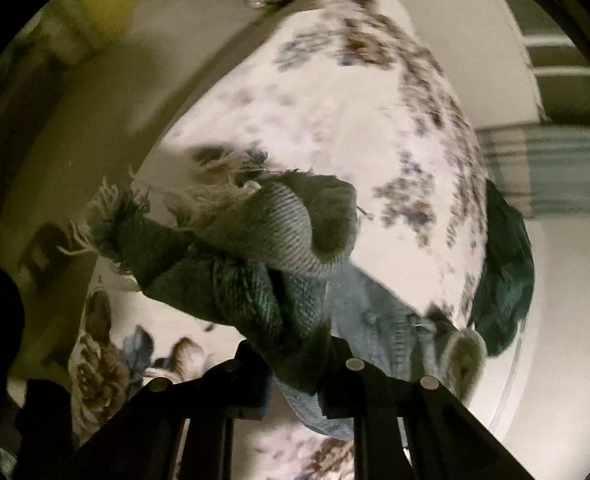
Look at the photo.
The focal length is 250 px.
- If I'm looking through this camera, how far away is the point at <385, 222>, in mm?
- 352 millimetres
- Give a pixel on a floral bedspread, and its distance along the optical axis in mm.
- <329, 114>, 298 millimetres
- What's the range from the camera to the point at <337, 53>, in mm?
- 311 millimetres
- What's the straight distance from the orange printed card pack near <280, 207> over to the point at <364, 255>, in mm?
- I can't see the orange printed card pack here.
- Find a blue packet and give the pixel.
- I can't see the blue packet here.
